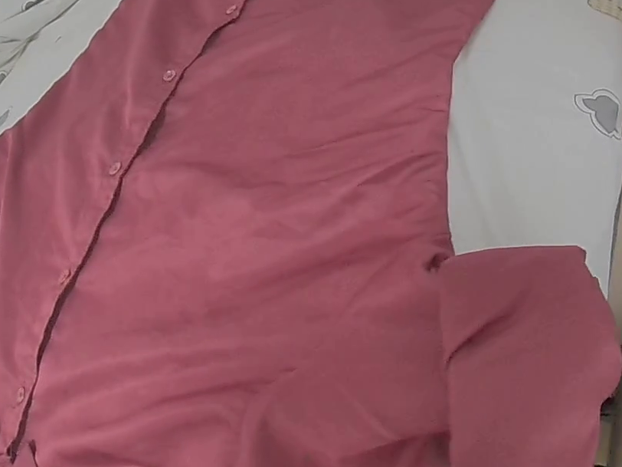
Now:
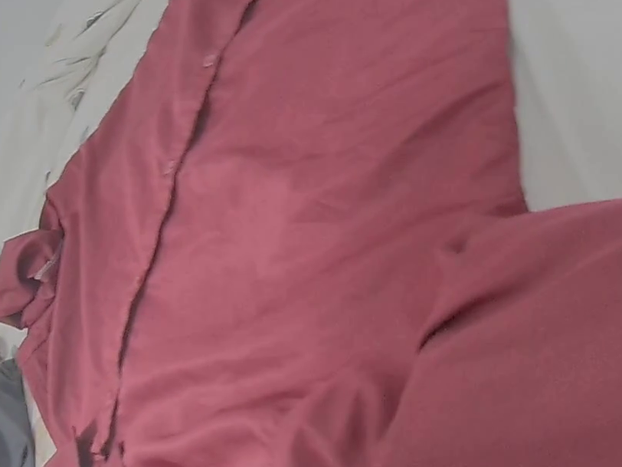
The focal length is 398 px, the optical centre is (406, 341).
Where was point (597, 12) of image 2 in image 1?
[514, 107]
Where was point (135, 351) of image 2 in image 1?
[57, 345]
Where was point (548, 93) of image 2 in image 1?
[471, 165]
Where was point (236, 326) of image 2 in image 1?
[186, 323]
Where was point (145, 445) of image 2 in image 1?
[73, 438]
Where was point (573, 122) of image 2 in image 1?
[487, 188]
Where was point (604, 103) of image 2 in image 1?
[511, 177]
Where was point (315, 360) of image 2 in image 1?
[273, 352]
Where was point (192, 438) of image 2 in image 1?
[133, 428]
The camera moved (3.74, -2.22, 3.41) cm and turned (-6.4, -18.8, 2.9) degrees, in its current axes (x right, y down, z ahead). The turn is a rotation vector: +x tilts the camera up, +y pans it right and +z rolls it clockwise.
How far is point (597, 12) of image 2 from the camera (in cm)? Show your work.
In image 1: (514, 107)
Lens distortion: too large to triangulate
Depth by eye ≈ 14.5 cm
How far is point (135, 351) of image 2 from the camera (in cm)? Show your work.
In image 1: (57, 345)
Lens distortion: too large to triangulate
Depth by eye ≈ 25.0 cm
